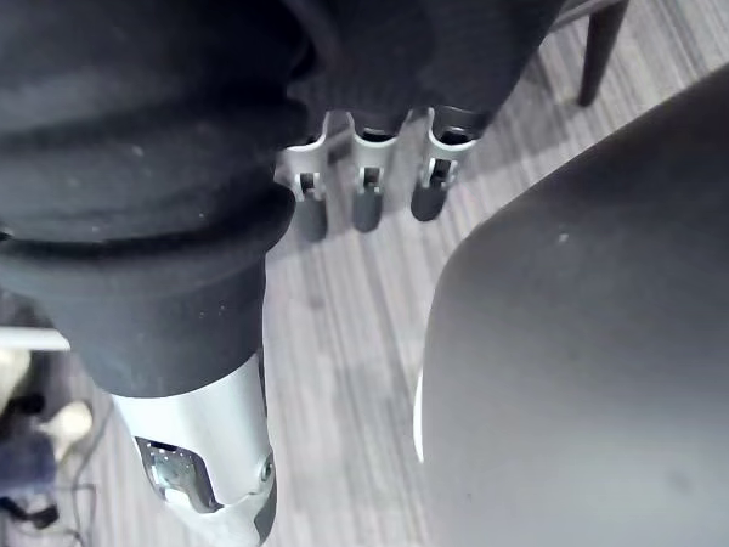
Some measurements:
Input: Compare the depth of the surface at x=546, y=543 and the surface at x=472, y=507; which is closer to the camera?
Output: surface at x=546, y=543
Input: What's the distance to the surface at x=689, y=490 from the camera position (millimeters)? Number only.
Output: 67
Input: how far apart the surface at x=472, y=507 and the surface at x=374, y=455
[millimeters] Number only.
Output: 562
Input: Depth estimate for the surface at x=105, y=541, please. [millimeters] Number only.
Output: 815
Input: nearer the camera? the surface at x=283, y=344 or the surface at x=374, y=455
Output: surface at x=374, y=455
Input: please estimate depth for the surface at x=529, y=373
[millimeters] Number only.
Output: 94
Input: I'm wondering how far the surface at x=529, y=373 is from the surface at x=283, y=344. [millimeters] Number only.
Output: 681
